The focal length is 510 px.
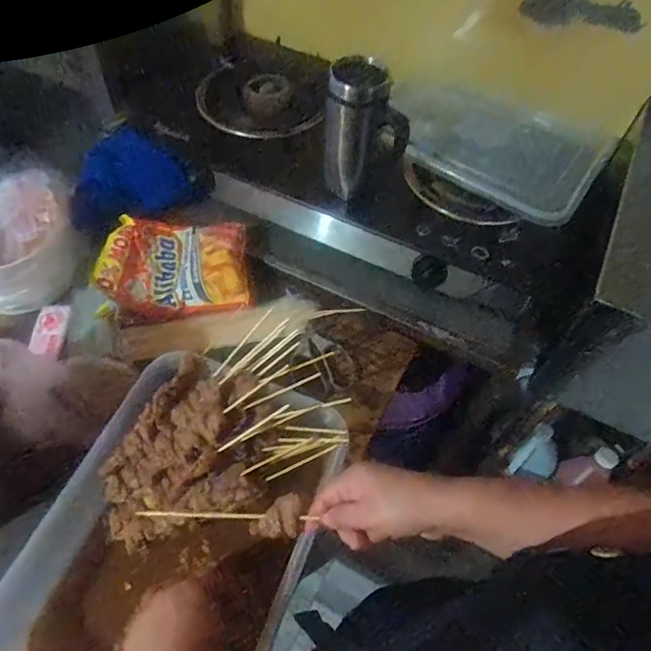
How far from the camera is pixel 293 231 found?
841 millimetres

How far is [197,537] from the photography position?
561mm

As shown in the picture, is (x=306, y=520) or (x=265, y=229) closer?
(x=306, y=520)

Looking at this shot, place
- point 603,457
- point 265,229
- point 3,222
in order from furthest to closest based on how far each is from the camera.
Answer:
point 603,457
point 265,229
point 3,222

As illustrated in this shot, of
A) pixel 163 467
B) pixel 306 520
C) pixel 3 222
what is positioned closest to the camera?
pixel 306 520

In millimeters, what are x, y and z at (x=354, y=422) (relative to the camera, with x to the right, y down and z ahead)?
(39, 131, 688)

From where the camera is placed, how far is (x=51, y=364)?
2.034 ft

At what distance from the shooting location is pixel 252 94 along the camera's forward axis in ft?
3.172

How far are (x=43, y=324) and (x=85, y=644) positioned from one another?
417 mm

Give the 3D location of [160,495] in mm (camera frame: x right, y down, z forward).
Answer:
(-176, 181, 545)

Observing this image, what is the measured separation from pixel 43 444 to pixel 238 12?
1010 millimetres

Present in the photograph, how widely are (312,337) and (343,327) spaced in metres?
0.053

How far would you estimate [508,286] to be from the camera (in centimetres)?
77.6

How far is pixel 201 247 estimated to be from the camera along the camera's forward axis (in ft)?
2.457

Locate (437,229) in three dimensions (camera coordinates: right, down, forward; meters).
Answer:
(0.169, -0.144, 0.772)

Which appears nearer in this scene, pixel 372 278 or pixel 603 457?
pixel 372 278

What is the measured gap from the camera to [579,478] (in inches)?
42.74

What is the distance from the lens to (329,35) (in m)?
1.098

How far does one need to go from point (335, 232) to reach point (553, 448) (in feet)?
2.301

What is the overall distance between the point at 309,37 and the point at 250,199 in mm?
502

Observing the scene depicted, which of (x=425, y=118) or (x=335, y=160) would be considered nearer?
(x=335, y=160)

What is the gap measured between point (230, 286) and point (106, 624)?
1.404 ft

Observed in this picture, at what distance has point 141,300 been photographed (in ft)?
2.424
